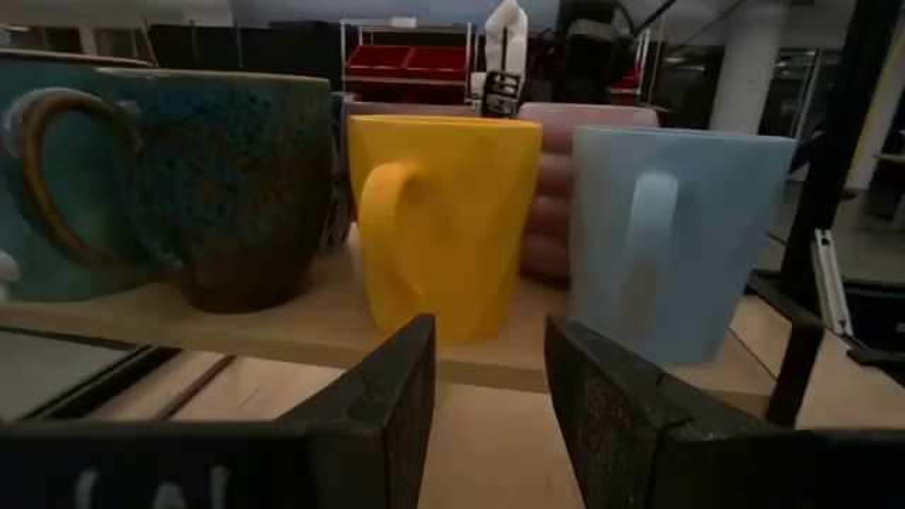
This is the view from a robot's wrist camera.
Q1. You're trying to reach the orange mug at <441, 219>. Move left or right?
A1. Left

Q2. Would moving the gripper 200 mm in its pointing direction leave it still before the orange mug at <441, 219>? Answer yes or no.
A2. No

